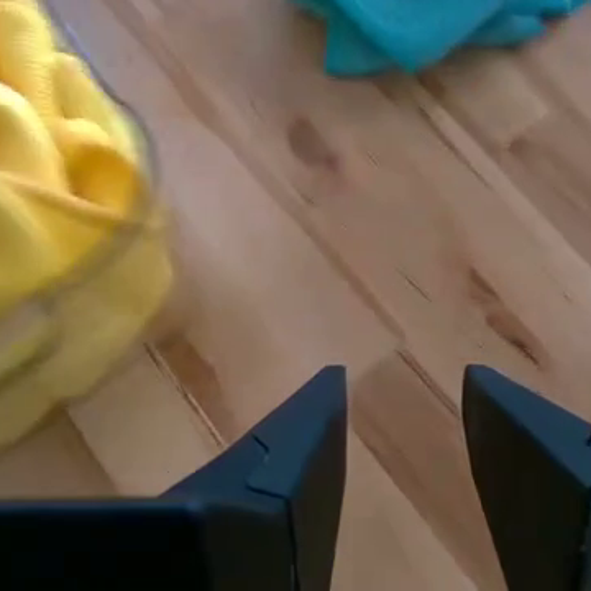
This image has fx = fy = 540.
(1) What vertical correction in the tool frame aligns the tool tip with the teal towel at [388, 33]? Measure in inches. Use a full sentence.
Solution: The up/down offset of the teal towel at [388, 33] from the tool axis, in gripper coordinates, is 3 inches up.
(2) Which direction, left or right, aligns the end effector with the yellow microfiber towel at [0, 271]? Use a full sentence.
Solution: With the gripper as reference, the yellow microfiber towel at [0, 271] sits to the left.
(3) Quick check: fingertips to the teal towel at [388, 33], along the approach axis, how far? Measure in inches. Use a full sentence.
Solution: The teal towel at [388, 33] lies ahead of the gripper tips, along the gripper axis, by 7 inches.
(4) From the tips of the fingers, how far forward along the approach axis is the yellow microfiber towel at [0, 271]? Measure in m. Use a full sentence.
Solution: The along-axis distance from the fingertips to the yellow microfiber towel at [0, 271] works out to 0.04 metres.
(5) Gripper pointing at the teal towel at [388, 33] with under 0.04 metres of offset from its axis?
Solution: No
